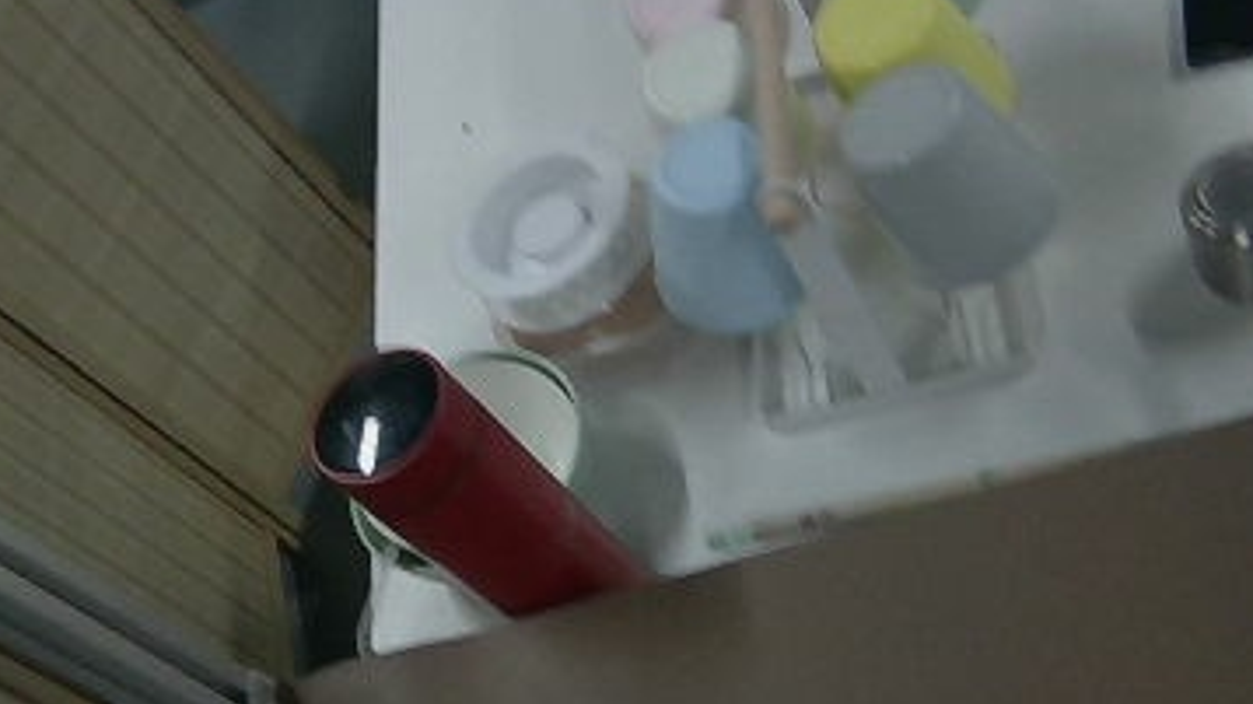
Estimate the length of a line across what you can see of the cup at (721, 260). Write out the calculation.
True size ≈ 9.4 cm
Edge pixels: (683, 131), (742, 332)
Size in pixels = sqrt((742 - 683)^2 + (332 - 131)^2) = 209 px
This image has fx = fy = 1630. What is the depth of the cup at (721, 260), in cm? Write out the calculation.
Depth = focal length * true size / size in pixels = 1630 * 9.4 / 209 = 73.3 cm
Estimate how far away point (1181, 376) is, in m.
0.66
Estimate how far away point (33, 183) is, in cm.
121.4
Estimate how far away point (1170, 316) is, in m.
0.69
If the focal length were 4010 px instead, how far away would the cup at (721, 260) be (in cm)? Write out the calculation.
Depth = focal length * true size / size in pixels = 4010 * 9.4 / 209 = 180.4 cm
